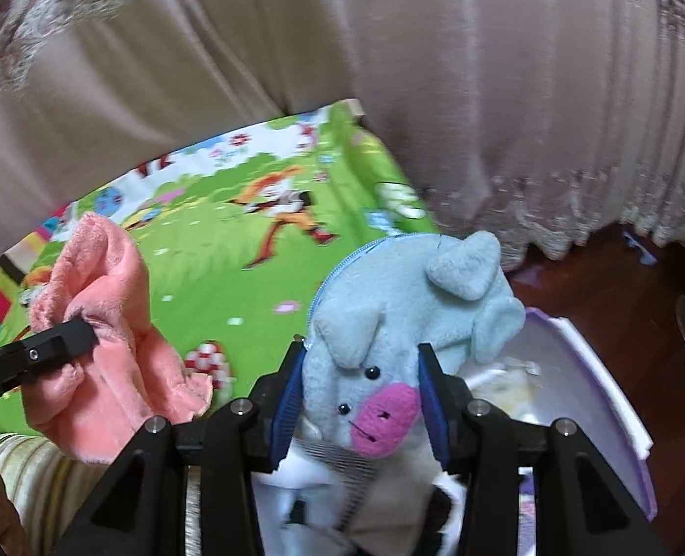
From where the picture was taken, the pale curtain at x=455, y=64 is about 0.479 metres away.
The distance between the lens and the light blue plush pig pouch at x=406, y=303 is 0.115 metres.
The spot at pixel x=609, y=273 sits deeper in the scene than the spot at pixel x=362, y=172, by 0.532 metres.
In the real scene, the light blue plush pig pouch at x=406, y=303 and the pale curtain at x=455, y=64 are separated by 0.616 metres, point to point.
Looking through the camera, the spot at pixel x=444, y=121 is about 0.581 metres away.
